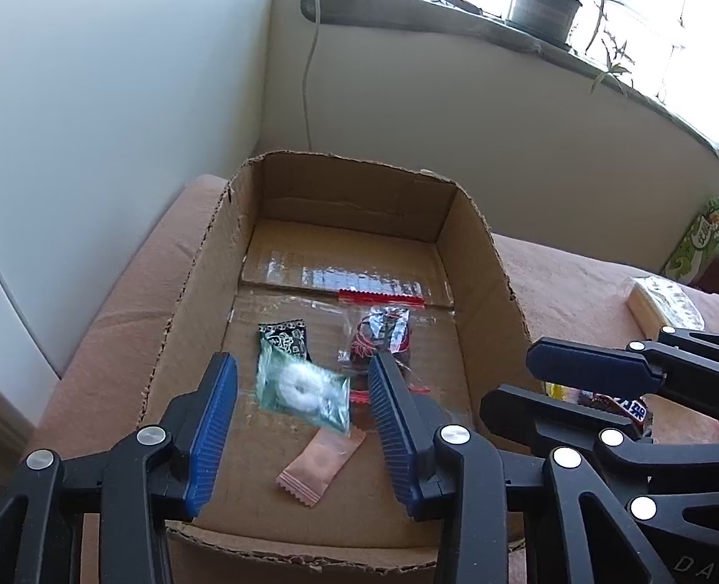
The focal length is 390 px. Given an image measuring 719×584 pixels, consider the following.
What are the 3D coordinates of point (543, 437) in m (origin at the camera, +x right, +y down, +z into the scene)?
(0.056, 0.044, 0.101)

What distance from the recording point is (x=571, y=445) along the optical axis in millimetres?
94

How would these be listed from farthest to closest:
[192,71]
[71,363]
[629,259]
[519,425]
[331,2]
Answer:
[629,259]
[331,2]
[192,71]
[71,363]
[519,425]

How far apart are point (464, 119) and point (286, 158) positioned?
19.94 inches

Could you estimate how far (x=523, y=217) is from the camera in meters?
0.797

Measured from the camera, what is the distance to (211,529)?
14.4 cm

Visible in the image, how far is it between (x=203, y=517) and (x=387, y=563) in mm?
90

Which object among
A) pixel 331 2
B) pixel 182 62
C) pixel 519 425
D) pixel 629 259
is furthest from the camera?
pixel 629 259

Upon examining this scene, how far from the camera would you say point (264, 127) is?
66.8 centimetres

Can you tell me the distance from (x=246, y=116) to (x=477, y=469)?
0.597 meters

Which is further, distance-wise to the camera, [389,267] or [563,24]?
[563,24]

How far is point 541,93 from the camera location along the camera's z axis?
609 millimetres

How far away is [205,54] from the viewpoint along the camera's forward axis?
317 mm

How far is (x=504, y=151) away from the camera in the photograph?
2.278 feet

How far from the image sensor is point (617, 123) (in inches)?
25.05

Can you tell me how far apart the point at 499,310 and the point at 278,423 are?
0.142 meters

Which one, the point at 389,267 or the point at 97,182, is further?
the point at 389,267

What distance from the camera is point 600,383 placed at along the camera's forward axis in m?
0.130

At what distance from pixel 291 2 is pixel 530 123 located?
1.626 feet

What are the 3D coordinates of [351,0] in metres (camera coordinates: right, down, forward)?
(0.005, -0.483, 0.513)

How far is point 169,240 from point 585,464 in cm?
30.0

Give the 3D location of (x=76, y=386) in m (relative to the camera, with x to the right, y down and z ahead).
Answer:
(-0.158, 0.058, 0.172)

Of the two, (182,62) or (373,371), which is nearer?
(373,371)
